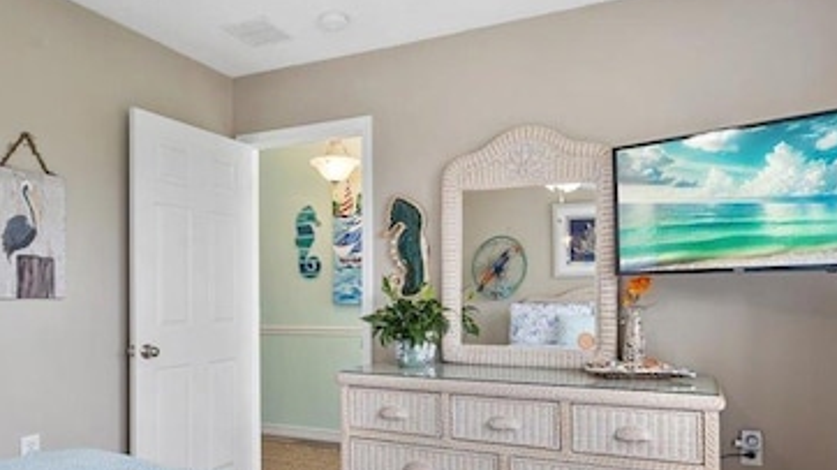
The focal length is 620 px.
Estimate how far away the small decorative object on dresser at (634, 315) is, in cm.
260.6
